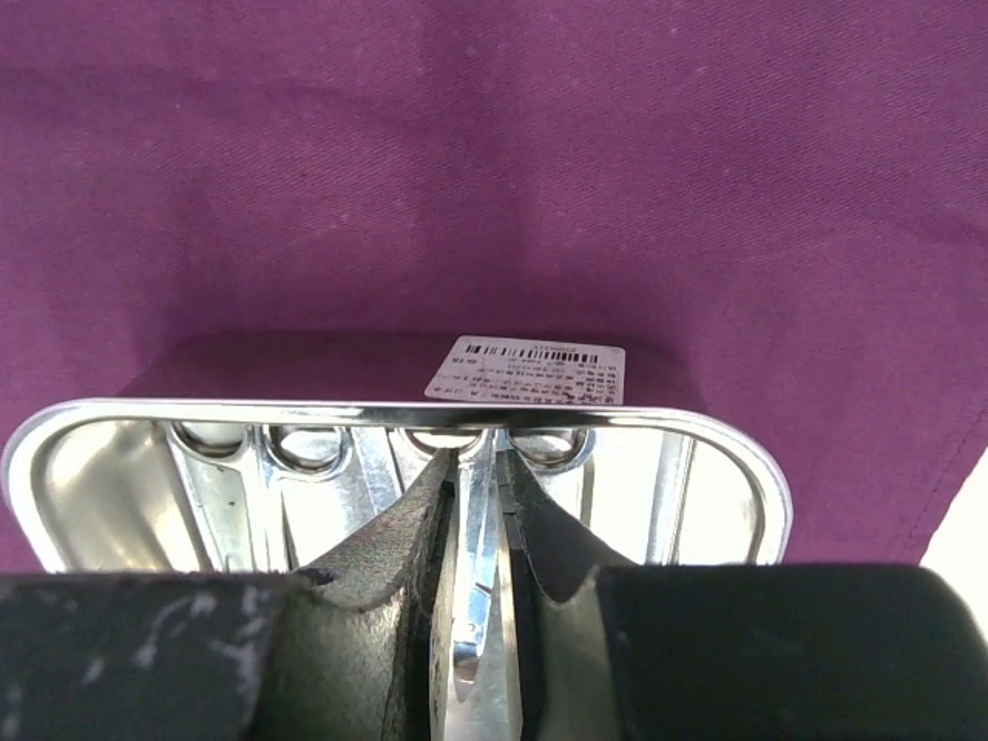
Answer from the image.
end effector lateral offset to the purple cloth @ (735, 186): 55 millimeters right
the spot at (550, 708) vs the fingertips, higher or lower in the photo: lower
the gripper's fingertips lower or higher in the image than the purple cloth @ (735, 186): lower
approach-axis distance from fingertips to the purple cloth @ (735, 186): 33 millimeters
